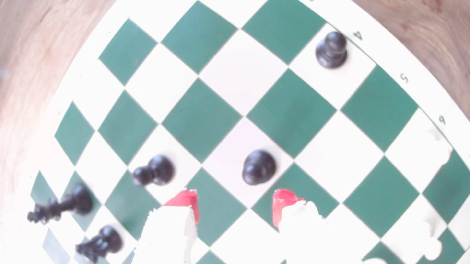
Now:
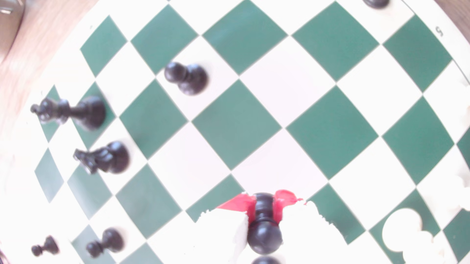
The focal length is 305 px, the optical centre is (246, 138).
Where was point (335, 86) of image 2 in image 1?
[294, 163]
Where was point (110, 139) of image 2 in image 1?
[100, 225]
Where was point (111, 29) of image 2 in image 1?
[78, 117]
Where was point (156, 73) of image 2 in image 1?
[127, 164]
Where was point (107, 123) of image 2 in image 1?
[95, 209]
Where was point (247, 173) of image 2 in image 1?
[224, 247]
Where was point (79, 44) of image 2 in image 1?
[52, 131]
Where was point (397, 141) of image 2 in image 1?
[359, 203]
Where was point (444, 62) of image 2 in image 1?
[409, 112]
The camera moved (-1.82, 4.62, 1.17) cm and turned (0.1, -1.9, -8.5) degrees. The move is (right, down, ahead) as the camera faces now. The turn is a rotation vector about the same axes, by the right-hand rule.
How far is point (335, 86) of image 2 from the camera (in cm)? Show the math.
Match in image 1: (294, 163)
Lens distortion: too large to triangulate
Depth ≈ 15.4 cm
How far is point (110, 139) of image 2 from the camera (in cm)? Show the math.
Match in image 1: (100, 225)
Lens distortion: too large to triangulate
Depth ≈ 18.3 cm
